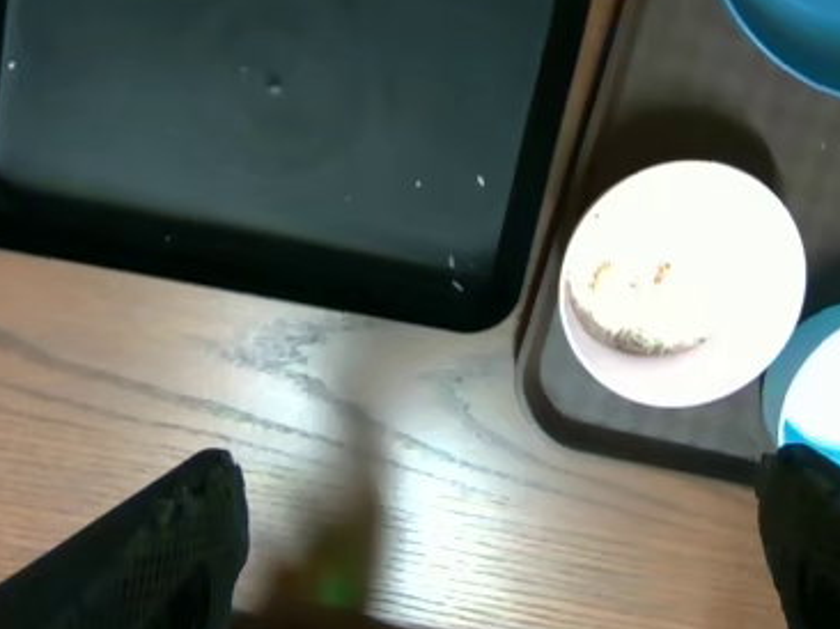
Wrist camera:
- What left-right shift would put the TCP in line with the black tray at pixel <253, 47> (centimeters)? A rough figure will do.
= 12 to the left
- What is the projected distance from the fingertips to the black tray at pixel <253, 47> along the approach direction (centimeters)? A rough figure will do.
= 29
